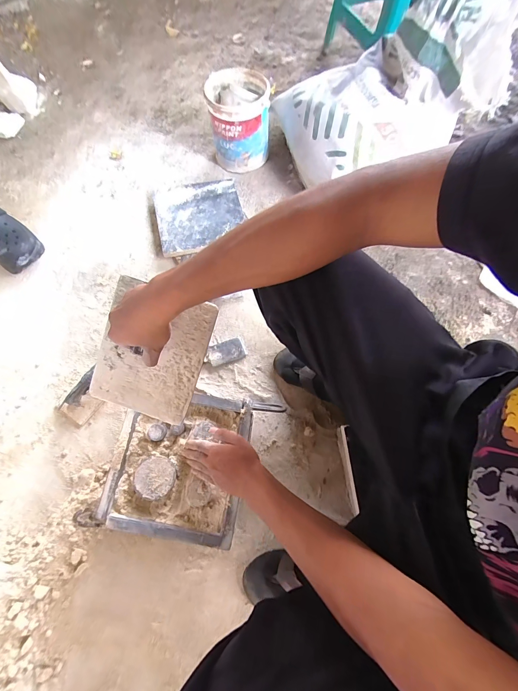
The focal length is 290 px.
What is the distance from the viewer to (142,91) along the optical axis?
1019 millimetres

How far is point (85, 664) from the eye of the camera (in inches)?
20.81

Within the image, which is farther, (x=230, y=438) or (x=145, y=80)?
(x=145, y=80)

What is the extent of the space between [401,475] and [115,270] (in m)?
0.803

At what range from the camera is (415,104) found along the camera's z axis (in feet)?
2.533

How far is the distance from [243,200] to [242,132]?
16.7cm

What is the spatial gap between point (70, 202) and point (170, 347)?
2.309 ft

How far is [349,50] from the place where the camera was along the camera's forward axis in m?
1.146

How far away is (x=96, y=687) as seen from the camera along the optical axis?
0.514 metres

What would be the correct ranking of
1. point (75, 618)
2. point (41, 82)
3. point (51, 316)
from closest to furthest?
point (75, 618) → point (51, 316) → point (41, 82)

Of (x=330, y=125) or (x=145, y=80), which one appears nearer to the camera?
(x=330, y=125)

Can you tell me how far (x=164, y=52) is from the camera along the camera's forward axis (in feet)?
3.515

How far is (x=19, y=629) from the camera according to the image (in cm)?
52.7

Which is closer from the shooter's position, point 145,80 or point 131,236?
point 131,236

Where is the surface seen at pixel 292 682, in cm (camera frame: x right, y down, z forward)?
(2.9, 29.0, 24.9)

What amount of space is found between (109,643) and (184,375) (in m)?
0.537

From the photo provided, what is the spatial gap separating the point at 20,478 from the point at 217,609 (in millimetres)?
490

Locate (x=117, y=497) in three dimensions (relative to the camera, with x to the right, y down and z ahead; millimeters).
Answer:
(-250, 270, 513)

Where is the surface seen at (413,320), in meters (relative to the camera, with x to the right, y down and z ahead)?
(0.195, -0.032, 0.365)

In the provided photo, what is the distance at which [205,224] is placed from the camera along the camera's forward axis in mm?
810

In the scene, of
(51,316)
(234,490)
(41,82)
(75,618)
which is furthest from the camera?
(41,82)

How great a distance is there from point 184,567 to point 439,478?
529 millimetres

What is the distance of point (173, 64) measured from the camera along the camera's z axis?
1.056m
